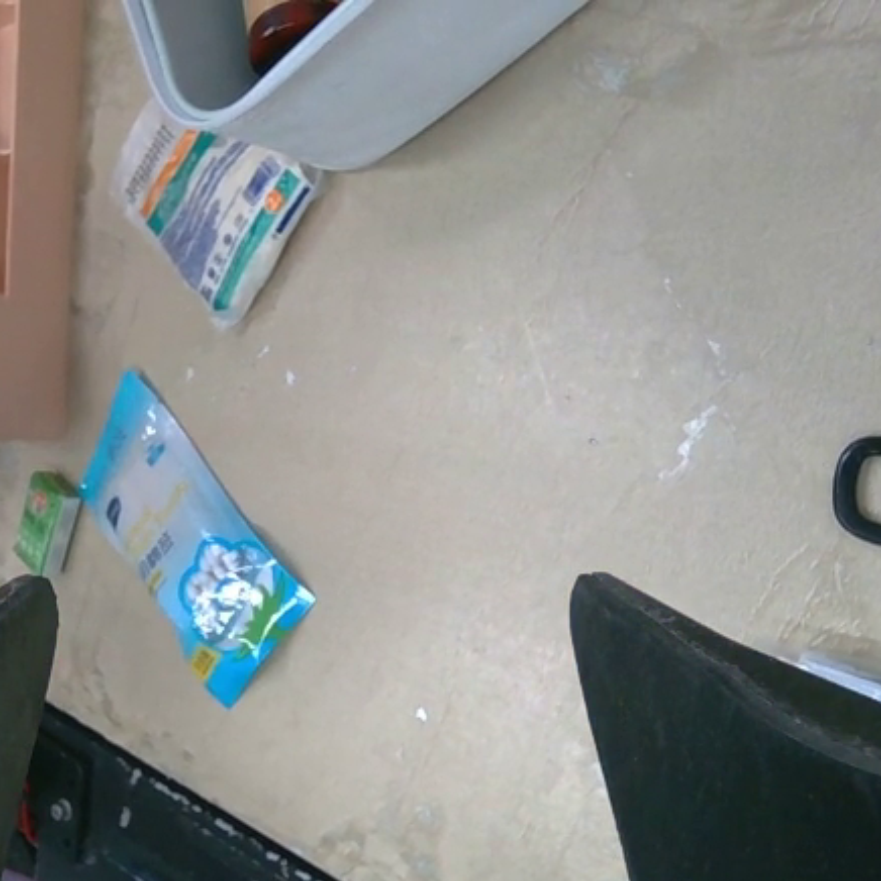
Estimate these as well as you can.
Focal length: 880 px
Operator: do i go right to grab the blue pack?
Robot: nope
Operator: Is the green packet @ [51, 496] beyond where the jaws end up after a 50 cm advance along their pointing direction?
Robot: nope
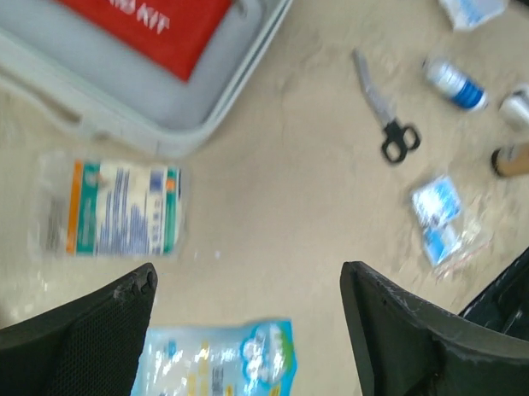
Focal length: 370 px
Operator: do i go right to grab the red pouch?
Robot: nope
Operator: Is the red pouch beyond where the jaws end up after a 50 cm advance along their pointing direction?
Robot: nope
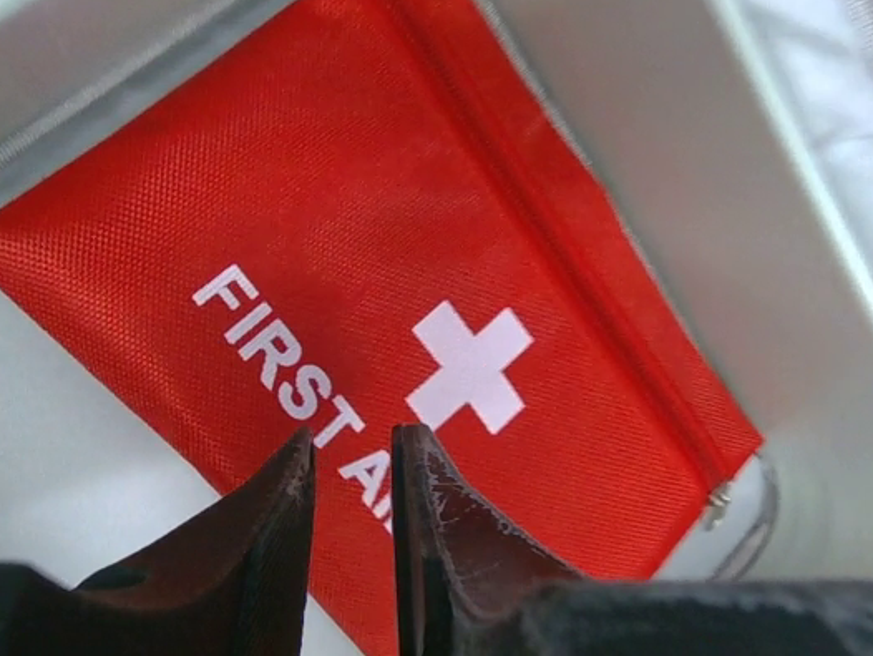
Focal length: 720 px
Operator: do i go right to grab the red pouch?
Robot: nope
